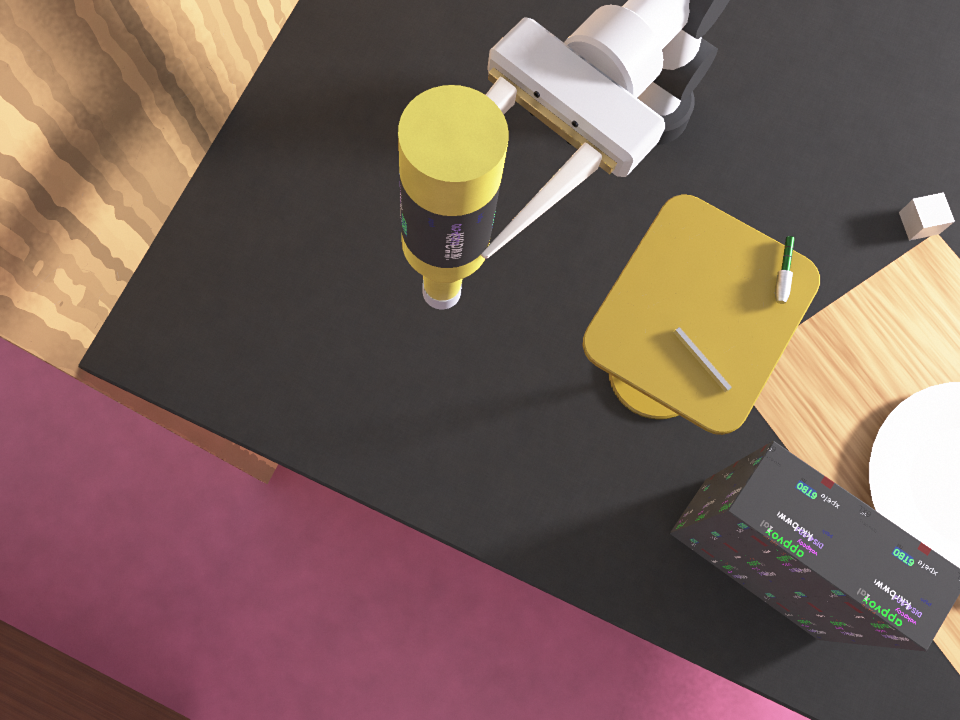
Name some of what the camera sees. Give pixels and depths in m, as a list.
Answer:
- box (819, 553): 0.621 m
- block (926, 216): 0.874 m

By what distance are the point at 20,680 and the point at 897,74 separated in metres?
1.40

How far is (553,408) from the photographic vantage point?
85.8 cm

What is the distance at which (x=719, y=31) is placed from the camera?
965 mm

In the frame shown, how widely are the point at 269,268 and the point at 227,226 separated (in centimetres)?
6.4

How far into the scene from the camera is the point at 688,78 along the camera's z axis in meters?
0.81

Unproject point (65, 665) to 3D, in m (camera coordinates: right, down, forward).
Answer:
(-0.690, 0.508, 1.502)

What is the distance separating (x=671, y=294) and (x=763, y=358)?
0.08 m

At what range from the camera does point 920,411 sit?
2.765ft

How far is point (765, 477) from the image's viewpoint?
635 mm

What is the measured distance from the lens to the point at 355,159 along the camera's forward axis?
92.8 centimetres

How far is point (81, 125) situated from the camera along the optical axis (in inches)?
28.53

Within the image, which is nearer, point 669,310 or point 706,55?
point 669,310

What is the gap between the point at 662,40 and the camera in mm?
647

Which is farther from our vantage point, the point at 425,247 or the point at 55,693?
the point at 55,693

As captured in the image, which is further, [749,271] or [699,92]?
[699,92]

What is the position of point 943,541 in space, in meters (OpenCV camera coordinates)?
(0.420, 0.164, 0.818)

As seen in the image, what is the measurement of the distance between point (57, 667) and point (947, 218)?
1.44m
